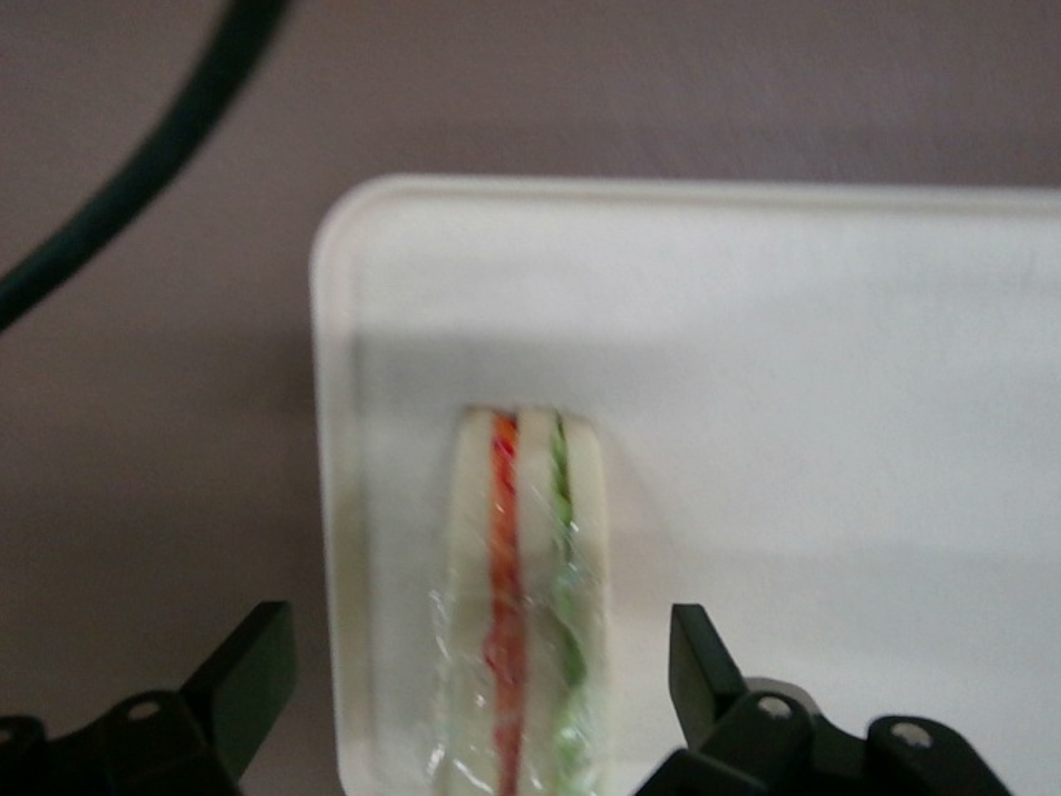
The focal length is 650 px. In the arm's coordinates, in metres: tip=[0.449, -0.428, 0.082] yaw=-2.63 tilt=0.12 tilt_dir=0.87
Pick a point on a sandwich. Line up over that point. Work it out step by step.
Sandwich: pixel (523, 597)
Going straight down, the gripper lands at: (502, 567)
Gap right in the image ≈ 0.006 m
Gap up in the image ≈ -0.008 m
Image right, in the arm's axes = (cos(yaw), sin(yaw)) = (cos(-2.63), sin(-2.63)) = (-0.872, -0.490)
Image up, in the arm's axes = (-sin(yaw), cos(yaw)) = (0.490, -0.872)
Move = gap right * image right + gap up * image up = 0.006 * (-0.872, -0.490) + (-0.008) * (0.490, -0.872) = (-0.009, 0.004) m
Goal = tip + move = (0.449, -0.428) + (-0.009, 0.004) = (0.440, -0.424) m
Length of the move = sqrt((-0.009)^2 + 0.004^2) = 0.010 m
Already lined up (within 0.02 m)? 0.010 < 0.02, so yes
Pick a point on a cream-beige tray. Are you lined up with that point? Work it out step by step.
Cream-beige tray: pixel (796, 415)
Going straight down, the gripper lands at: (502, 567)
Gap right in the image ≈ 0.095 m
Gap up in the image ≈ 0.035 m
Image right, in the arm's axes = (cos(yaw), sin(yaw)) = (cos(-2.63), sin(-2.63)) = (-0.872, -0.490)
Image up, in the arm's axes = (-sin(yaw), cos(yaw)) = (0.490, -0.872)
Move = gap right * image right + gap up * image up = 0.095 * (-0.872, -0.490) + 0.035 * (0.490, -0.872) = (-0.066, -0.077) m
Goal = tip + move = (0.449, -0.428) + (-0.066, -0.077) = (0.383, -0.505) m
Length of the move = sqrt((-0.066)^2 + (-0.077)^2) = 0.101 m
Lined up (within 0.02 m)? 0.101 >= 0.02, so no
